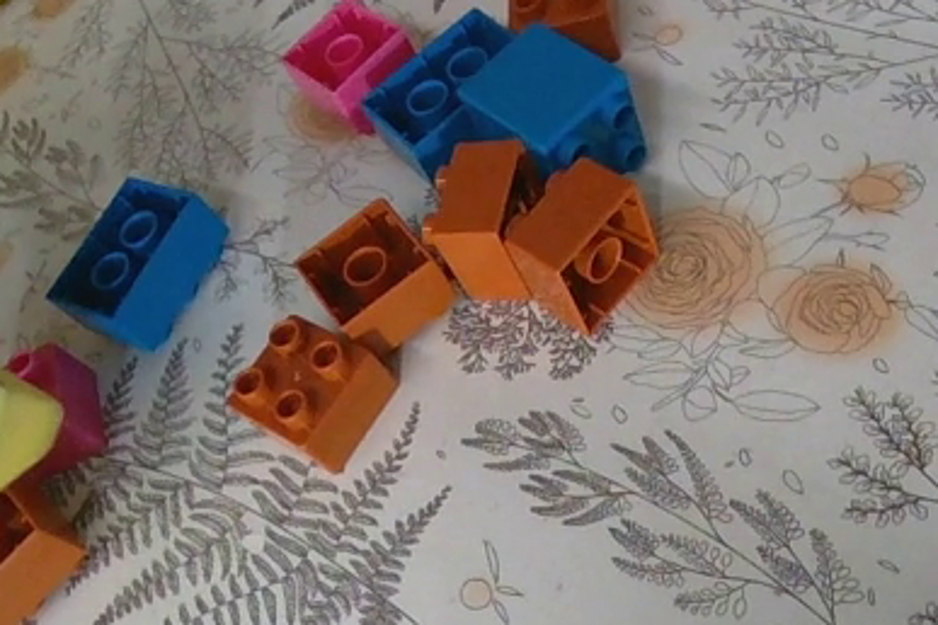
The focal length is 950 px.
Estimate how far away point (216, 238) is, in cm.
30.2
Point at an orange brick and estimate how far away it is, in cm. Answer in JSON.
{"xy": [313, 388], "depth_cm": 25.1}
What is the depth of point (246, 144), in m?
0.330
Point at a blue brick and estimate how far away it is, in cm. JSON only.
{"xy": [136, 272], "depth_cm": 28.9}
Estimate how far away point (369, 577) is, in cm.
24.4
